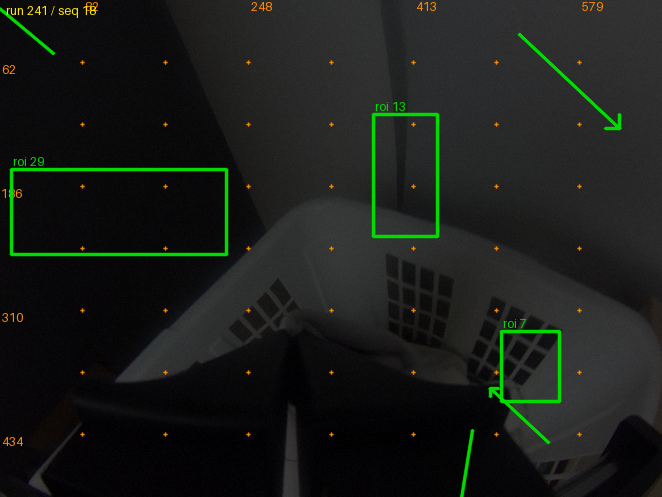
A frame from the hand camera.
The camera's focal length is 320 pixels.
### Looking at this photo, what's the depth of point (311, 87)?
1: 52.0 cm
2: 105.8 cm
1

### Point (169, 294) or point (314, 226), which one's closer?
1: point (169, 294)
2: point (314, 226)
2

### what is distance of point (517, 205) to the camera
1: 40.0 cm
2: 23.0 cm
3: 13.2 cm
1

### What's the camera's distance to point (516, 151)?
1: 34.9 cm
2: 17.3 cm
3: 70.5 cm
1

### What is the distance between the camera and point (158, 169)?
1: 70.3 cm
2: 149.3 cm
1

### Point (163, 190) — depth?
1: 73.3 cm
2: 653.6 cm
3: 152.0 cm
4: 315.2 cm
1

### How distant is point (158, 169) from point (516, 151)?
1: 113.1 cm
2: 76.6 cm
2

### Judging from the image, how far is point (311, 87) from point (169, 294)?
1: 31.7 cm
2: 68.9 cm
2

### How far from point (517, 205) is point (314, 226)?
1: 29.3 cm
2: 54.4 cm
1

